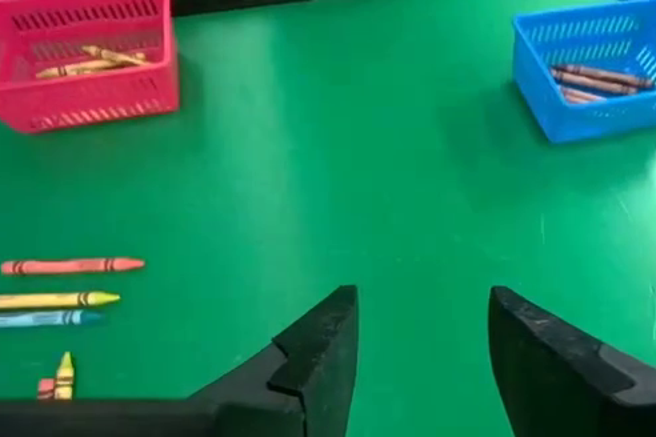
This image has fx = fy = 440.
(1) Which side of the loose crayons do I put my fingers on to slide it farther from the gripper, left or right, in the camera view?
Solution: right
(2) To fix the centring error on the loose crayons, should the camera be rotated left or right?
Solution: left
